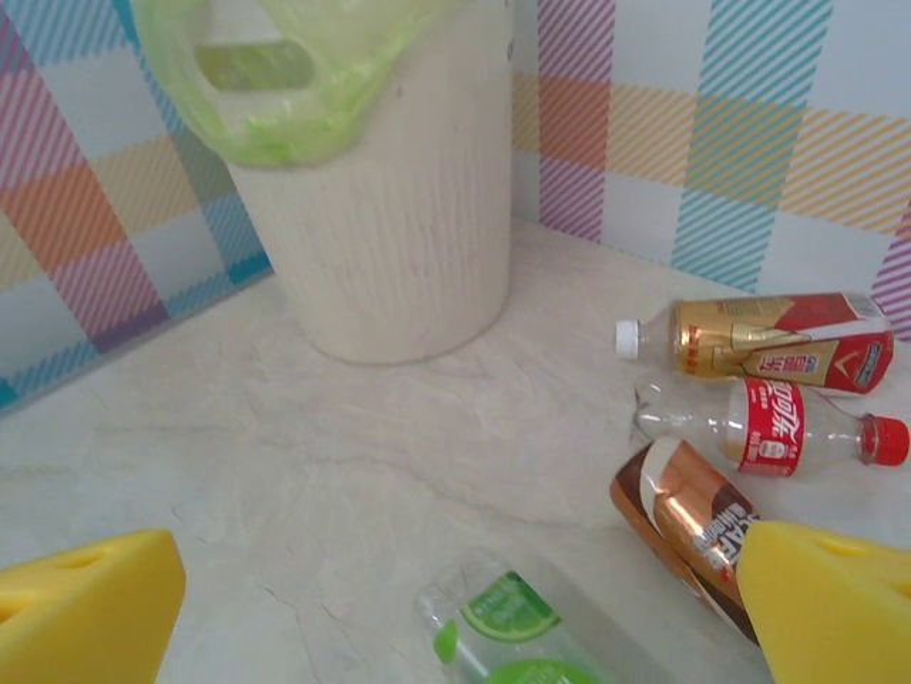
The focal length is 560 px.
Prompt: After releasing the green bottle seen at <506, 627>, which way in the camera image should the wrist move to get to the red bottle seen at <776, 425>, left or right?
Options: right | left
Response: right

Prompt: If this photo were mirrored horizontally, would the green bottle seen at <506, 627> appear to the left or right of the gold bottle seen at <769, 344>?
Options: left | right
Response: right

Prompt: Rotate this image 180 degrees: would the red bottle seen at <776, 425> then appear lower than the green bottle seen at <506, 627>?
Options: yes | no
Response: yes

